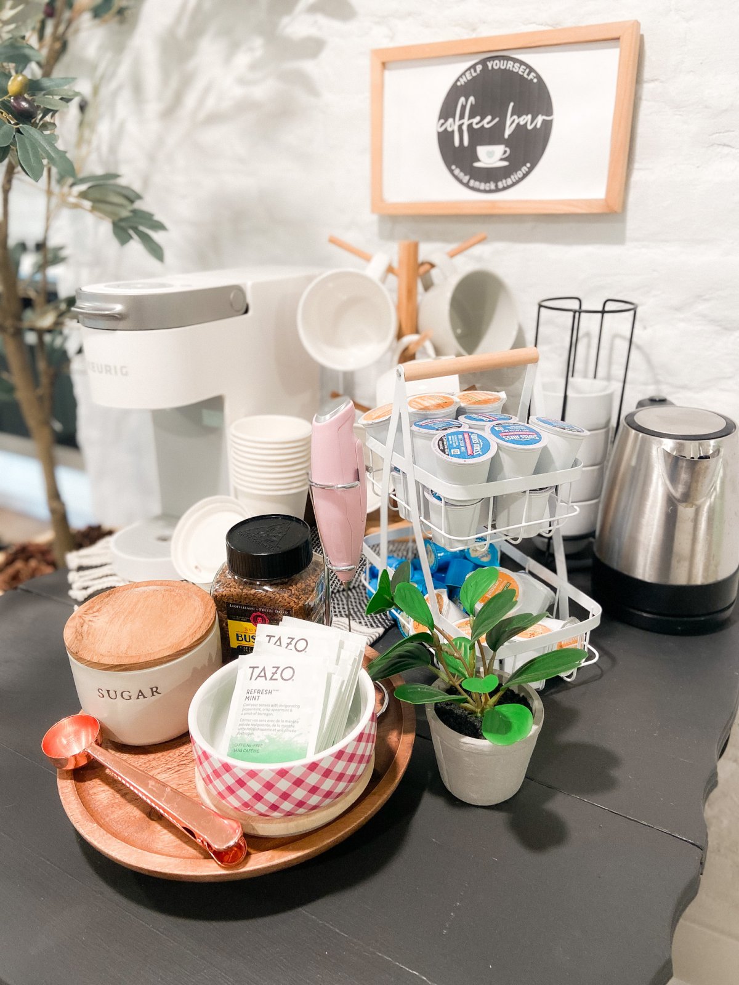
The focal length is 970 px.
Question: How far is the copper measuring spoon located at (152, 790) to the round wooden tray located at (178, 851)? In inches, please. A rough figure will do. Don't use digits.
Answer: two inches

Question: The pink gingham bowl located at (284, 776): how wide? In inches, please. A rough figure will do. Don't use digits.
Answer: five inches

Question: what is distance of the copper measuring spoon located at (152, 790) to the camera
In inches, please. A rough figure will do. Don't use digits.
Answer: twenty-eight inches

